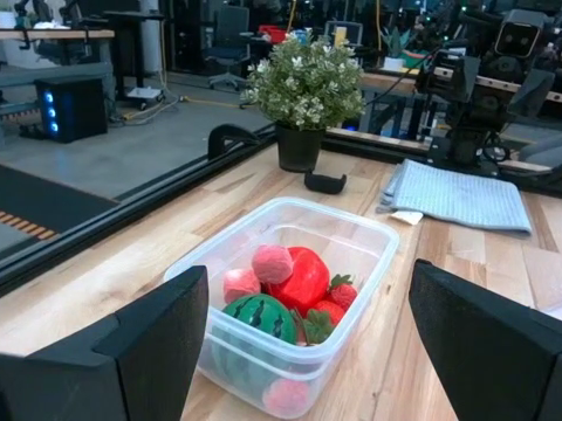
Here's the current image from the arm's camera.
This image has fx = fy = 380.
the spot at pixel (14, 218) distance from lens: 205.0 cm.
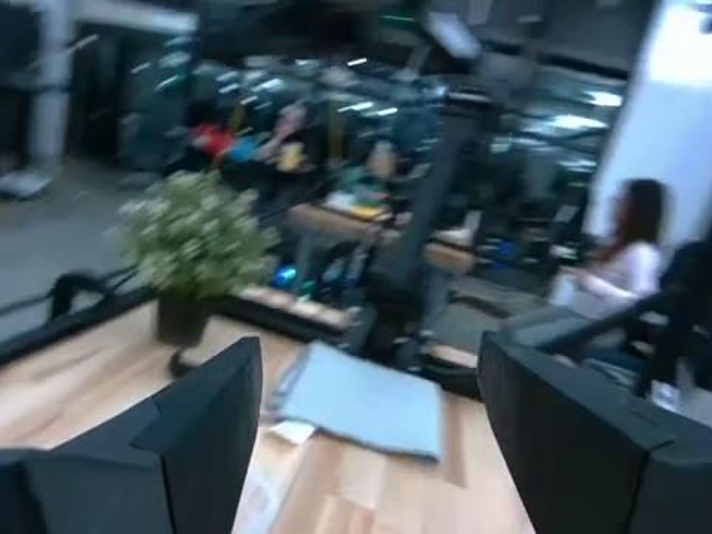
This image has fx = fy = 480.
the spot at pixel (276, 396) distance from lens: 55.9 cm.
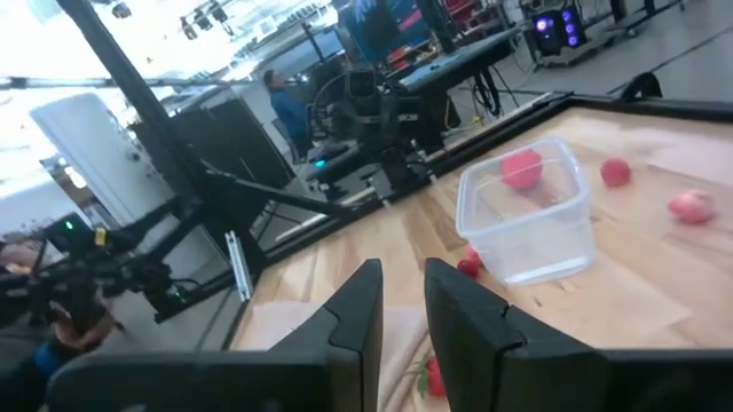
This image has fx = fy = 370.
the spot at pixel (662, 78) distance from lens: 268.6 cm.
